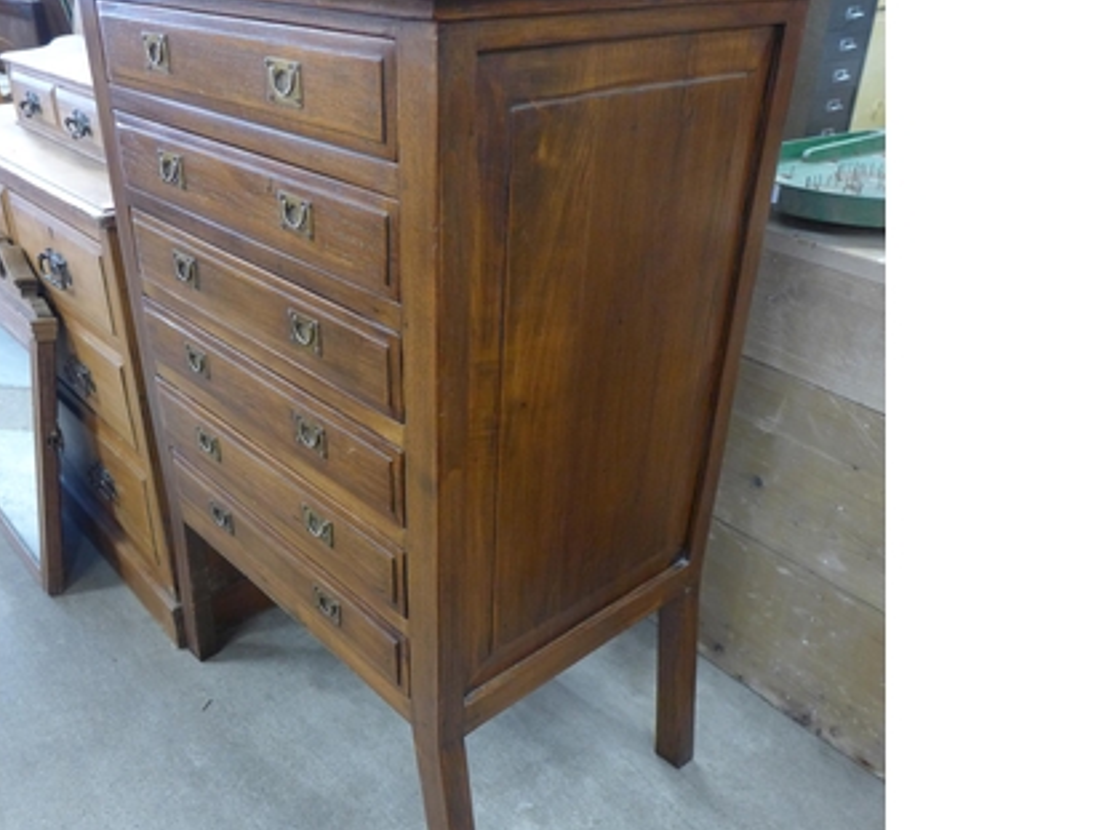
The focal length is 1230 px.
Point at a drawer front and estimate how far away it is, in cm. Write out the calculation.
Pixel: (257, 70)
Edge pixels: (102, 36), (390, 102)
Span in pixels = sqrt((390 - 102)^2 + (102 - 36)^2) = 295 px
True span: about 27.7 cm
Distance = focal length * true span / span in pixels = 1230 * 27.7 / 295 = 115.5 cm
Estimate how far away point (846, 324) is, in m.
1.489
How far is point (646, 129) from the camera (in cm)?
116.1
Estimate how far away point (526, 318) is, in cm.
116.5
